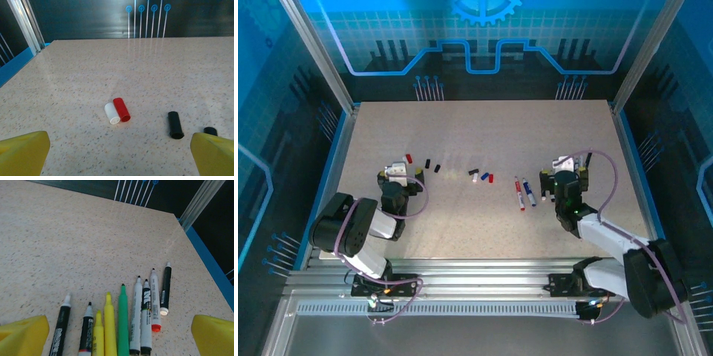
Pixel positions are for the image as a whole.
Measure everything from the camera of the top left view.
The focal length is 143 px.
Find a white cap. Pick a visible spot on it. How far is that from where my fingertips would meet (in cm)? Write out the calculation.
Where the fingertips would meet: at (118, 140), depth ~ 9.3 cm
White cap: at (111, 114), depth ~ 20.7 cm
Forward = object depth - fingertip depth = 20.7 - 9.3 = 11.4 cm
Right of the fingertips ~ -0.9 cm
Down from the fingertips ~ 0.3 cm
Straight-line distance = sqrt(forward**2 + right**2 + down**2) = sqrt(11.4**2 + (-0.9)**2 + 0.3**2) = 11.4 cm
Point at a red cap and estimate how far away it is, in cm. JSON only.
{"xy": [121, 109], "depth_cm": 21.0}
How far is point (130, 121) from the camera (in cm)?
21.1
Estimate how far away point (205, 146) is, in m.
0.078
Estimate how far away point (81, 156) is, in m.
0.175
